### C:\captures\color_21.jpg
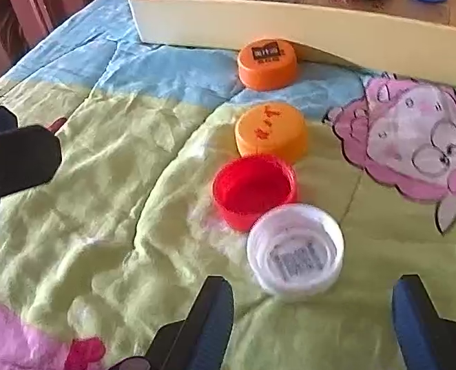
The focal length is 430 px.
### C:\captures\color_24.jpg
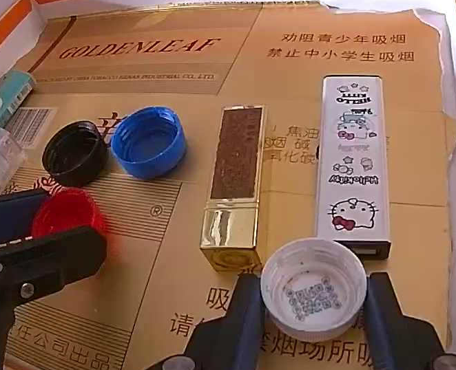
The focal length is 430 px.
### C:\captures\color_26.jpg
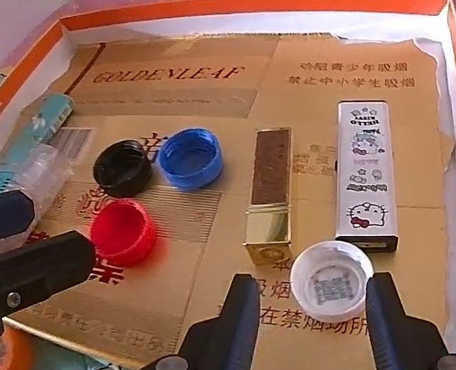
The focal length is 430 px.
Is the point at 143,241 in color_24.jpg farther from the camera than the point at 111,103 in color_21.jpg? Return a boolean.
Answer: false
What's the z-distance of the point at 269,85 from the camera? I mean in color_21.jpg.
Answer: 204 millimetres
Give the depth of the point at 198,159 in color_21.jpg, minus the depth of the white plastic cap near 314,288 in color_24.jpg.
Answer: 63 millimetres
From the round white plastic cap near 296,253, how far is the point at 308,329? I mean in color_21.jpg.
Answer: 26 millimetres
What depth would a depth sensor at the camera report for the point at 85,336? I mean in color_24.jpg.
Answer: 142 millimetres
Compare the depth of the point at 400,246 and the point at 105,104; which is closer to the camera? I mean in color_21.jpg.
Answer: the point at 400,246
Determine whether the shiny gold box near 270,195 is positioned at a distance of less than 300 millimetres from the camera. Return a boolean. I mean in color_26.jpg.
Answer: true
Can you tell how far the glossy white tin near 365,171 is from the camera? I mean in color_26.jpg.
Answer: 174 millimetres
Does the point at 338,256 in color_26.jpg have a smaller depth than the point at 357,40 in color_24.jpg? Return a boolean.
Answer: true
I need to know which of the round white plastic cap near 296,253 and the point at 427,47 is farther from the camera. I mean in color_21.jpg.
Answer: the point at 427,47
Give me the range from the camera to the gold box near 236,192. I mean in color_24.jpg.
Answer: 139 millimetres
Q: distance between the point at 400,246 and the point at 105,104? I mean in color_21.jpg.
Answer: 168 millimetres
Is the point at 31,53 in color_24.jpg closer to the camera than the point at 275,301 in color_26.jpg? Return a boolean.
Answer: false
